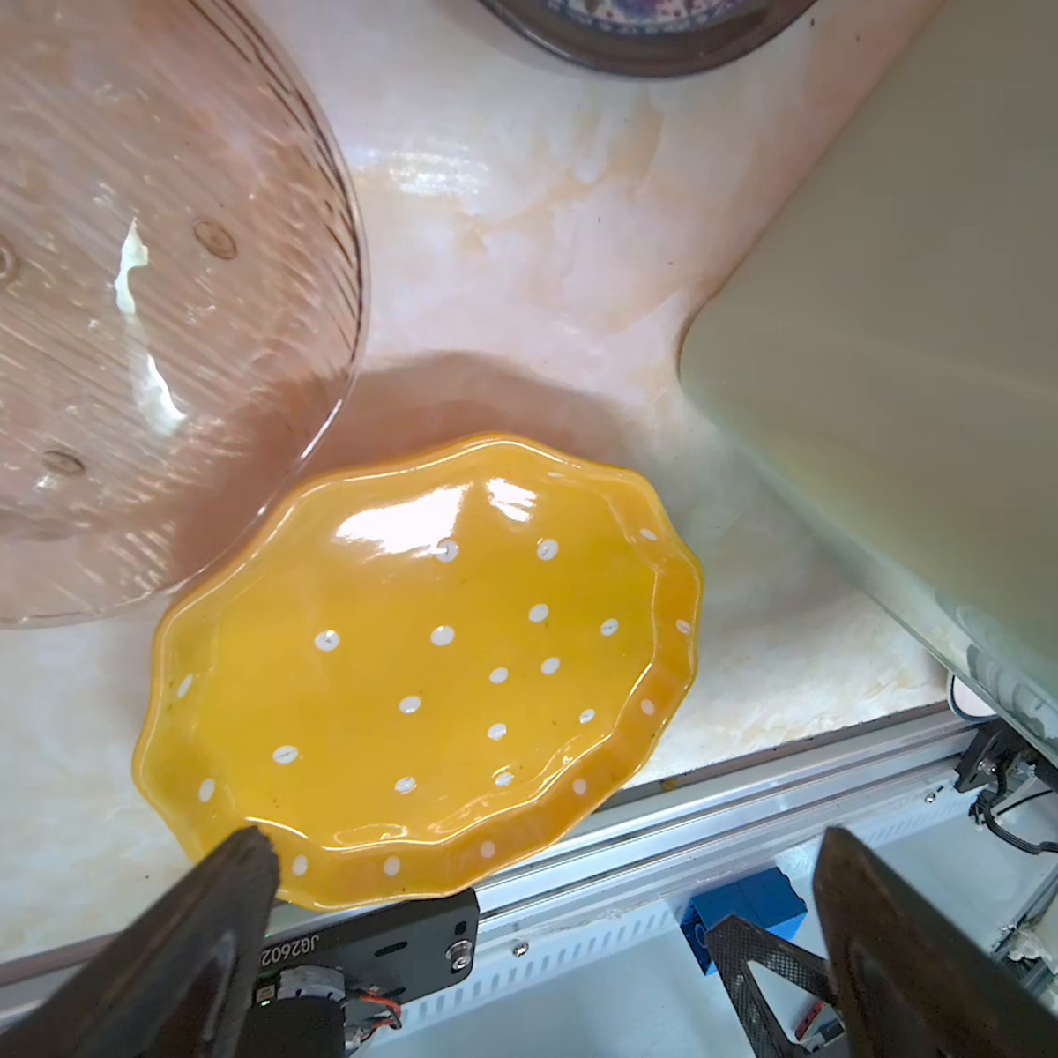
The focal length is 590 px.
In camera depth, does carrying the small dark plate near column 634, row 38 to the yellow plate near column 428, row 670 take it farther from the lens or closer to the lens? farther
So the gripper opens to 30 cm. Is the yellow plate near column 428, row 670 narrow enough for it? yes
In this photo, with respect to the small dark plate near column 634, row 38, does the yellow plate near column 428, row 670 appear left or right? left
